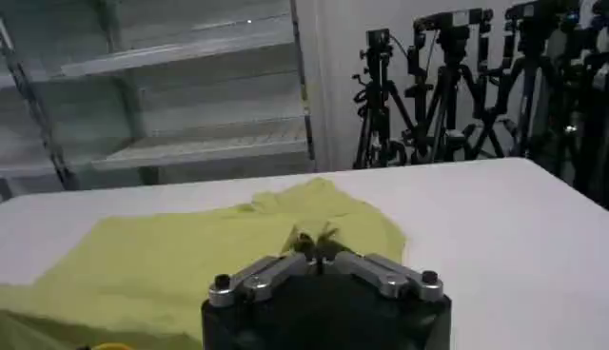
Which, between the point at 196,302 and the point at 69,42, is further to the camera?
the point at 69,42

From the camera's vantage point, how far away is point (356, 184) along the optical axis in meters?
0.596

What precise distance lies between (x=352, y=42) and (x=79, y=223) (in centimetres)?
131.0

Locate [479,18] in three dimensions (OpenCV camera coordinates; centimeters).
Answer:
(58.6, -55.8, 107.1)

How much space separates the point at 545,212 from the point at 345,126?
1216 millimetres

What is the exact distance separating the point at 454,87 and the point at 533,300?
1.009 meters

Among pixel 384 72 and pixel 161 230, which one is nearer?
pixel 161 230

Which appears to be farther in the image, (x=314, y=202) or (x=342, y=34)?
(x=342, y=34)

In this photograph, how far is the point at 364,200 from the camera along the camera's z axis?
53.3 cm

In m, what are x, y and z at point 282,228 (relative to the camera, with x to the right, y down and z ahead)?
(-0.039, 0.071, 0.471)

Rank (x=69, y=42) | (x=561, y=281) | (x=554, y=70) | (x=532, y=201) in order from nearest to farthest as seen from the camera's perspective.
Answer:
(x=561, y=281)
(x=532, y=201)
(x=554, y=70)
(x=69, y=42)

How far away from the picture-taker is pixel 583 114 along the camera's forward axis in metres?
1.085

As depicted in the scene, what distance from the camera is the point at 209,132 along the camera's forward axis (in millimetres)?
1414

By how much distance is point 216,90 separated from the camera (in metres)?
1.452

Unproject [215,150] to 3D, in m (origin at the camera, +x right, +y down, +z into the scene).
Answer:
(-0.340, -0.111, 1.155)

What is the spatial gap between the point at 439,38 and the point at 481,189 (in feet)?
2.709

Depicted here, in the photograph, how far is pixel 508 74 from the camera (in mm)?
1180

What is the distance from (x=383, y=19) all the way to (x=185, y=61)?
928 millimetres

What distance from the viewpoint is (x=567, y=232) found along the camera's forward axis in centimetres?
38.7

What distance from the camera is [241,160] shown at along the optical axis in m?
1.526

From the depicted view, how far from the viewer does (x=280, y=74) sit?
4.563 feet

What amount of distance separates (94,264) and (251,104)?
3.669 feet

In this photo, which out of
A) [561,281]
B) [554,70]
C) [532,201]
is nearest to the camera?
[561,281]
